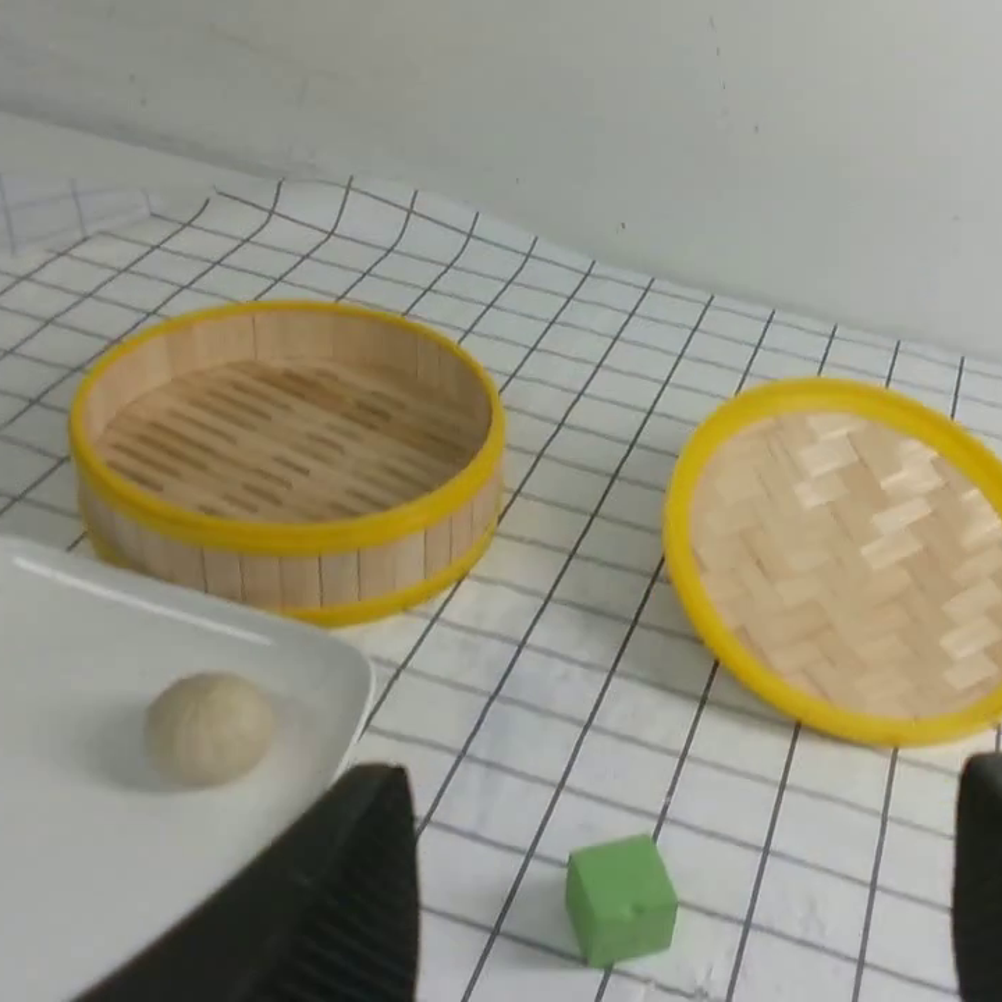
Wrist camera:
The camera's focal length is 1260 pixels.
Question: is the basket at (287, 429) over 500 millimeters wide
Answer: No.

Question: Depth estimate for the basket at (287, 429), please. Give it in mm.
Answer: 716 millimeters.

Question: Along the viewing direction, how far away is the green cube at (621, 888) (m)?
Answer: 0.491 meters.

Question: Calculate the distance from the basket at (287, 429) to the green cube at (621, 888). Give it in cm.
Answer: 35.4 centimeters.

